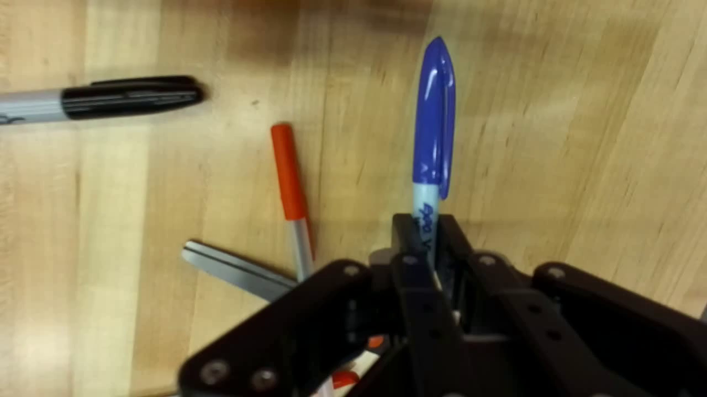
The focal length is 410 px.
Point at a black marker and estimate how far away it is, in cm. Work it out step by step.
Position in the image: (133, 98)
Endpoints: (100, 81), (103, 118)
Span in pixels = √((103 − 100)² + (118 − 81)²) = 37 px
Physical span ≈ 1.4 cm
Depth = focal length × physical span / span in pixels = 410 × 1.4 / 37 = 15.5 cm
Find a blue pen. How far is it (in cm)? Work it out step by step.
Position in the image: (433, 121)
Endpoints: (414, 147), (452, 150)
Span in pixels = √((452 − 414)² + (150 − 147)²) = 38 px
Physical span ≈ 1.4 cm
Depth = focal length × physical span / span in pixels = 410 × 1.4 / 38 = 15.1 cm
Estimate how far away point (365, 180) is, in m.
0.192
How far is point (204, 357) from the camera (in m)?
0.085
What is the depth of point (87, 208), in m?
0.181
